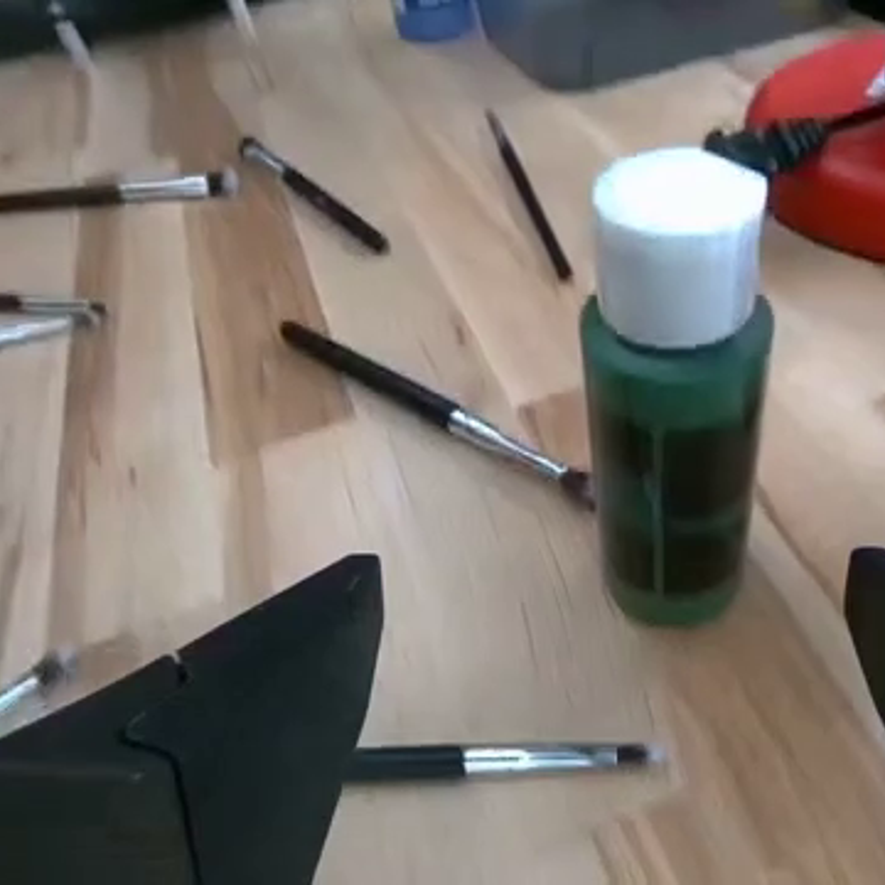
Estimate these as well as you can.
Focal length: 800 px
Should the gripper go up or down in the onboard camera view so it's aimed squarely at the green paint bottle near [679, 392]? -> The answer is up.
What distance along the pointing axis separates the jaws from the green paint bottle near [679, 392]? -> 2.9 cm from the fingertips.
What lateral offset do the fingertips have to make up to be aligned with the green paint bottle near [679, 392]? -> Close to 1.0 cm to the right.
